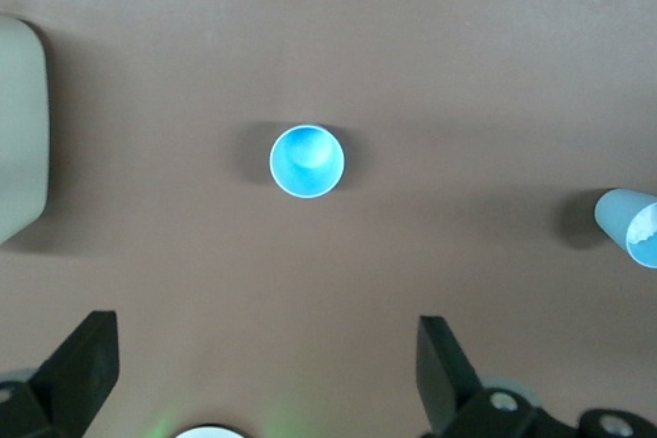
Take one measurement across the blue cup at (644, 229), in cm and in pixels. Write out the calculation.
Real size ≈ 7.7 cm
Edges: (636, 261), (653, 195)
Size in pixels = √((653 - 636)² + (261 - 195)²) = 68 px
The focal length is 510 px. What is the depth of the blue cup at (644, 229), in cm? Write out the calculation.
Depth = focal length × real size / size in pixels = 510 × 7.7 / 68 = 57.8 cm
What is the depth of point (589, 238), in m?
0.632
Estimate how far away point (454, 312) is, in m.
0.656
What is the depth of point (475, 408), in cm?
10.6
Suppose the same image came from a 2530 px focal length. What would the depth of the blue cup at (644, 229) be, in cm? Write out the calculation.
Depth = focal length × real size / size in pixels = 2530 × 7.7 / 68 = 286.5 cm
